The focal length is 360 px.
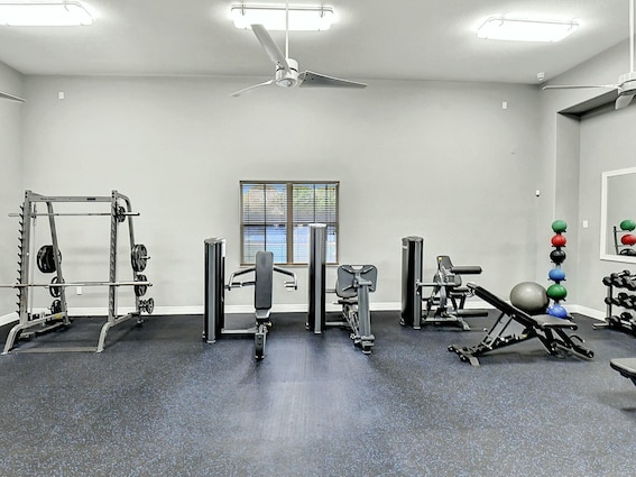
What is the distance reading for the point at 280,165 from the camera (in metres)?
5.26

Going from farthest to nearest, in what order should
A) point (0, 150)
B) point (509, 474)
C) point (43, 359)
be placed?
point (0, 150)
point (43, 359)
point (509, 474)

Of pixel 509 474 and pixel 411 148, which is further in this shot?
pixel 411 148

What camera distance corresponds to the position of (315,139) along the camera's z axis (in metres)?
5.30

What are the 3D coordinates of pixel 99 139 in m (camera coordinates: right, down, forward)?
(-3.15, -1.42, 5.00)

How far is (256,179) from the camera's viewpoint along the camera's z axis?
17.2 feet

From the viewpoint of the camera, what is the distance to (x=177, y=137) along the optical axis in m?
5.11

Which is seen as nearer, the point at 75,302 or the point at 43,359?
the point at 43,359

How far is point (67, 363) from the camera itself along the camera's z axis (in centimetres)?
338

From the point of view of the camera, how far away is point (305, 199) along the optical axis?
5313 millimetres

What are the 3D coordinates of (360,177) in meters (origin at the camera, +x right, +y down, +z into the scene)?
(0.63, -0.91, 5.37)

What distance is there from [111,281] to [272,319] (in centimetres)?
208

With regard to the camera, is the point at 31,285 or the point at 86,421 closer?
the point at 86,421

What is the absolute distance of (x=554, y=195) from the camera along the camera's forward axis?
544 centimetres

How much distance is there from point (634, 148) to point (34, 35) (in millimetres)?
7354

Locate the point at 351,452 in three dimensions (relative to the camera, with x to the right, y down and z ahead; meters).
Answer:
(0.20, 1.26, 2.11)

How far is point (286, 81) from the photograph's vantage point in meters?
2.98

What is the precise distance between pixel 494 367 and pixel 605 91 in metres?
3.75

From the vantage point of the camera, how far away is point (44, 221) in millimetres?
4962

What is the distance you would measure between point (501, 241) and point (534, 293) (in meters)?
1.67

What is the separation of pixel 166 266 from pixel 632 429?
16.8 ft

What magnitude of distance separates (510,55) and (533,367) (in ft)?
12.5

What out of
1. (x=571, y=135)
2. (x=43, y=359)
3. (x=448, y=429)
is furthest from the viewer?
(x=571, y=135)
